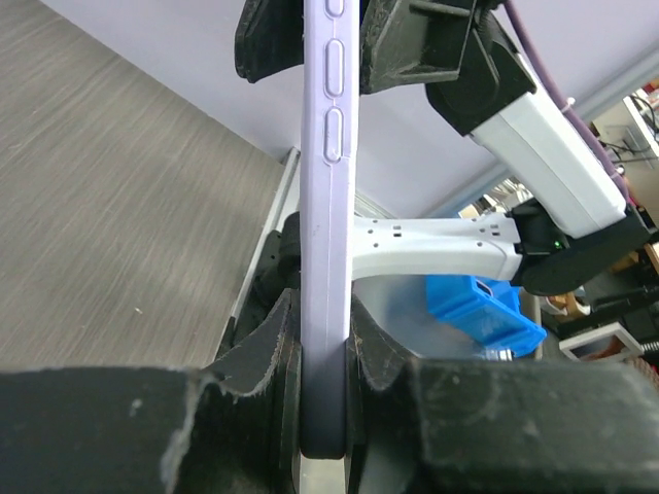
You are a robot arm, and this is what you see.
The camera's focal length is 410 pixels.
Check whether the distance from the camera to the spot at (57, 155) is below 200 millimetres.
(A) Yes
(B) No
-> B
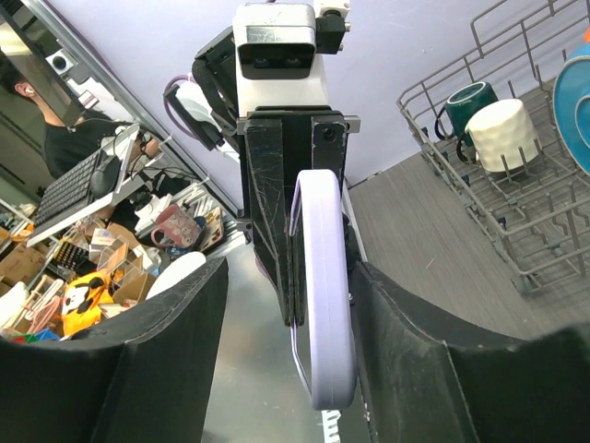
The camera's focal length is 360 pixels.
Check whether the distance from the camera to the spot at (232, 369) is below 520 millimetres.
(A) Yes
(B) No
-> B
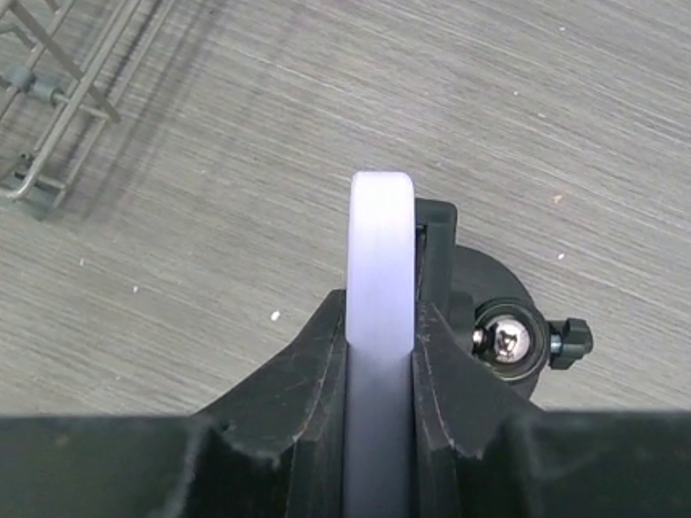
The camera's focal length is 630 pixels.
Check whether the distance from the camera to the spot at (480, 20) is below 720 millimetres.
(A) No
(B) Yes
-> B
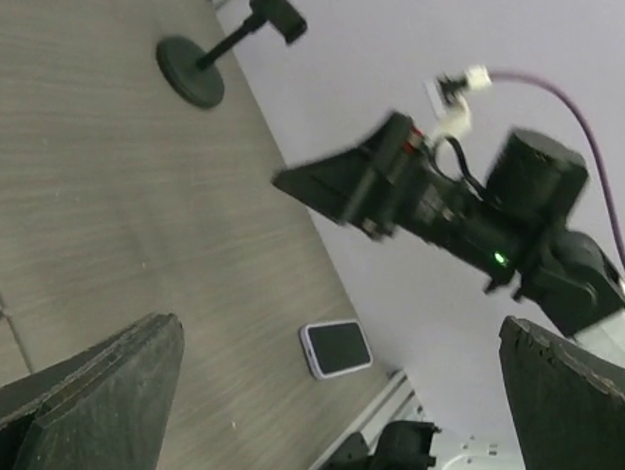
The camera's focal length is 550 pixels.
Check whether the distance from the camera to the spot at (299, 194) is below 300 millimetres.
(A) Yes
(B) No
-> B
